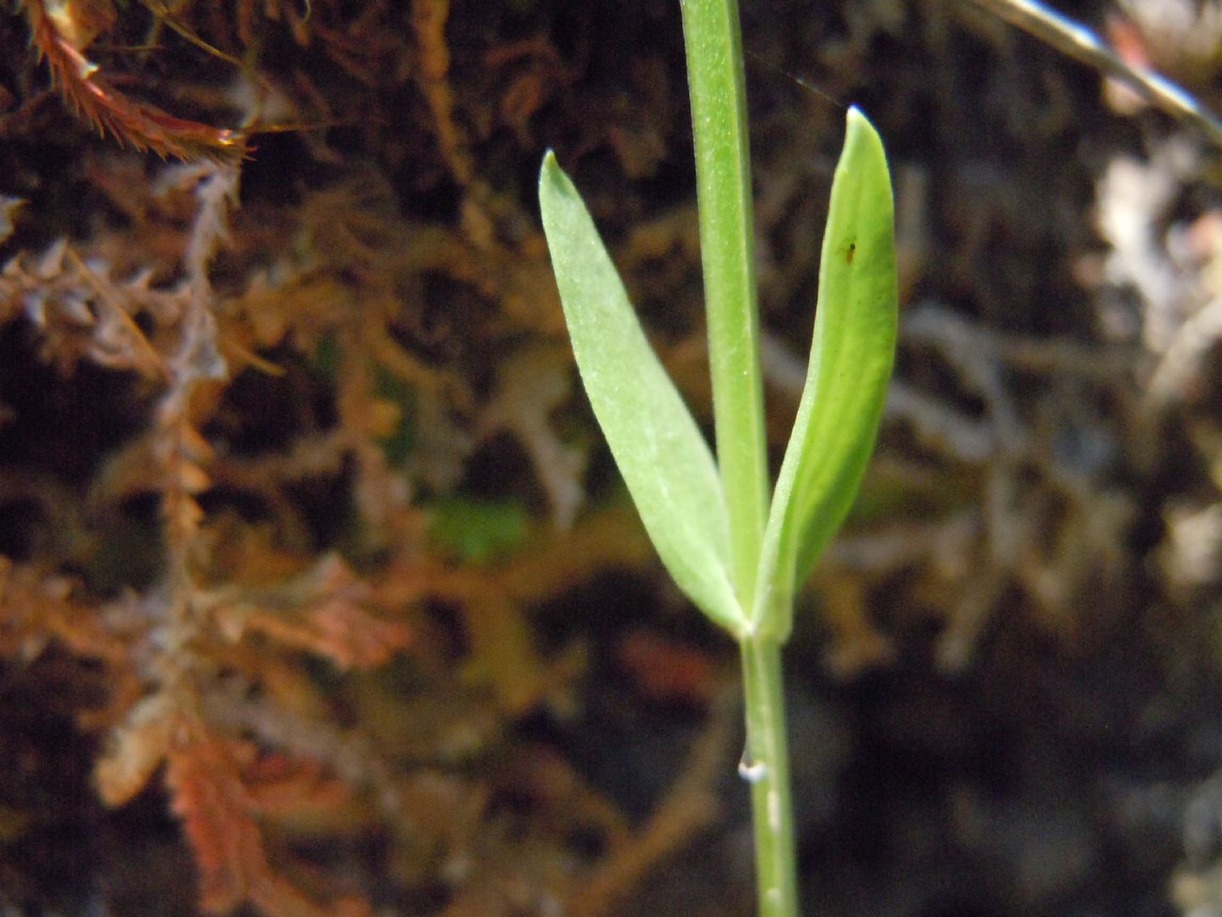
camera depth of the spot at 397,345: 6.7 cm
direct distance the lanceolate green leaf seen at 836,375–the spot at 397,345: 2.7 cm
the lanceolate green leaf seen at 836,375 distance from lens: 4.9 cm
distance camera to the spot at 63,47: 5.4 cm
